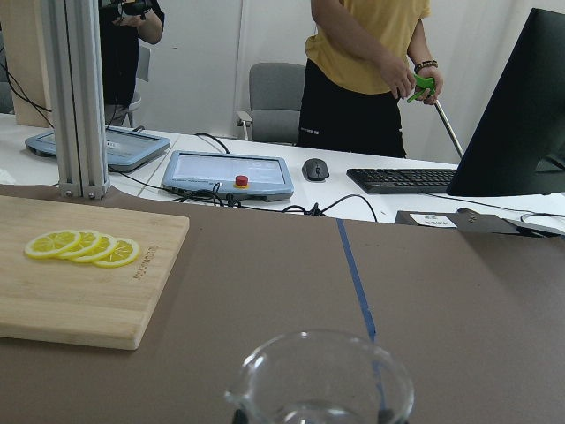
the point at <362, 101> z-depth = 53.4 inches.
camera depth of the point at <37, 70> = 44.5 inches.
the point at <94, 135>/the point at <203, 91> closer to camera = The point at <94, 135>.
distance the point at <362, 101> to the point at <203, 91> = 52.1 inches.
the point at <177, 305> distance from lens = 17.4 inches.
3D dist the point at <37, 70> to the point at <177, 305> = 40.1 inches.
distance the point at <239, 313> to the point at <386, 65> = 39.1 inches.
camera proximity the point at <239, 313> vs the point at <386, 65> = The point at <239, 313>.
